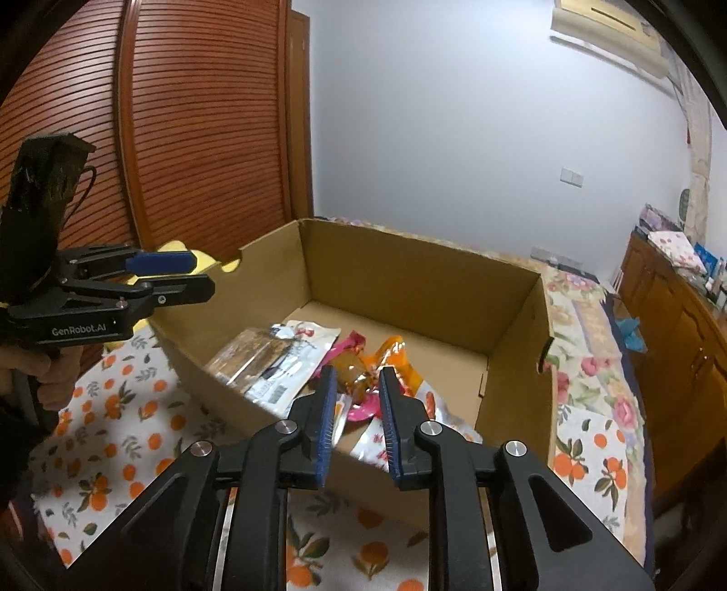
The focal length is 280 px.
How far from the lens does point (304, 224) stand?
1.153 ft

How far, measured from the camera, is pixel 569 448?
193 millimetres

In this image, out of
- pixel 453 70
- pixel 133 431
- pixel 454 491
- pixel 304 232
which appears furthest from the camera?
pixel 453 70

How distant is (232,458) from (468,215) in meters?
2.003

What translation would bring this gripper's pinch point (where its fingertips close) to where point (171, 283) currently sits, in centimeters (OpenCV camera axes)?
(-11.2, -4.7, 1.3)

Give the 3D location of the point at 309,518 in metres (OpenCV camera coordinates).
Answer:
(-0.037, 0.170, 0.168)

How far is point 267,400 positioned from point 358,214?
2.093m

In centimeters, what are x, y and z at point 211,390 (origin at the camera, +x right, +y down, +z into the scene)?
(-9.8, 6.1, 16.6)

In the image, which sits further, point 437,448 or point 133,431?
point 133,431

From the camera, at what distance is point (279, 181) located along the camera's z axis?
43.49 inches

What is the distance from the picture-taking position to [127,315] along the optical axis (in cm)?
10.7

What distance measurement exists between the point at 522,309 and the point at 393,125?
73.65 inches

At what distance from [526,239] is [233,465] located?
6.762ft

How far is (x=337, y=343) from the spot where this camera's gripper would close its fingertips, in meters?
0.205

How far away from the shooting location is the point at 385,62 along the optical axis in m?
1.401

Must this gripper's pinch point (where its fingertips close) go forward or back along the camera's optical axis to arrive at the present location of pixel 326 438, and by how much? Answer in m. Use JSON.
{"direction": "back", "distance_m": 0.050}

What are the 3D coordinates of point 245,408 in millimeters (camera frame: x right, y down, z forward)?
(-62, 60, 140)

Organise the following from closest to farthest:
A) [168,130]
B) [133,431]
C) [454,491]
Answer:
[454,491] → [133,431] → [168,130]

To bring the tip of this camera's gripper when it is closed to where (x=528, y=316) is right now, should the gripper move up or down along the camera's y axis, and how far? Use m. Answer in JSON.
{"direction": "up", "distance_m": 0.022}

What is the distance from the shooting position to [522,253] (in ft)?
5.644

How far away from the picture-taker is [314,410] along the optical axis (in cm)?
8.9

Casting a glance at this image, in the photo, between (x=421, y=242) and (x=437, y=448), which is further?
(x=421, y=242)

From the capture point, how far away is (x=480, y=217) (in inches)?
68.71

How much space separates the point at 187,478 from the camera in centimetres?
5.2

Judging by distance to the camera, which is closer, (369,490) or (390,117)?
(369,490)

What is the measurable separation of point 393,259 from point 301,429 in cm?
25.9

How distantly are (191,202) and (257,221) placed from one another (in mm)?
339
